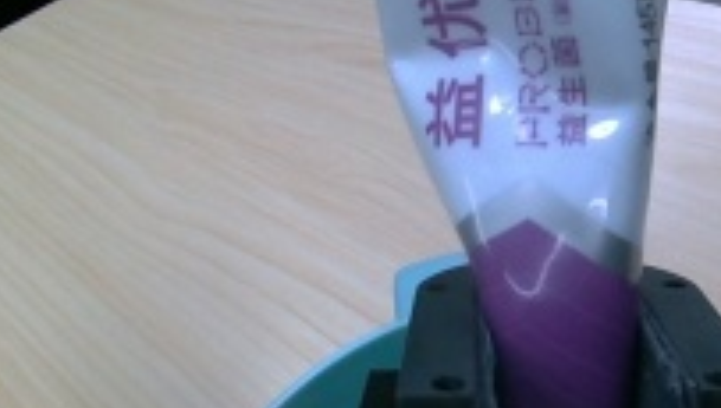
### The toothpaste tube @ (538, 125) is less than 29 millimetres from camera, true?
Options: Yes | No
No

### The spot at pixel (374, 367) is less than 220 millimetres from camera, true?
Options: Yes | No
Yes

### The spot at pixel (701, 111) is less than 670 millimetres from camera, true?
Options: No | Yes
Yes

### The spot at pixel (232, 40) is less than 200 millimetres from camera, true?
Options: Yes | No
No

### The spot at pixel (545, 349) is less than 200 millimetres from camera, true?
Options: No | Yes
Yes

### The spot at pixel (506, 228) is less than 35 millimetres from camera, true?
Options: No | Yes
No

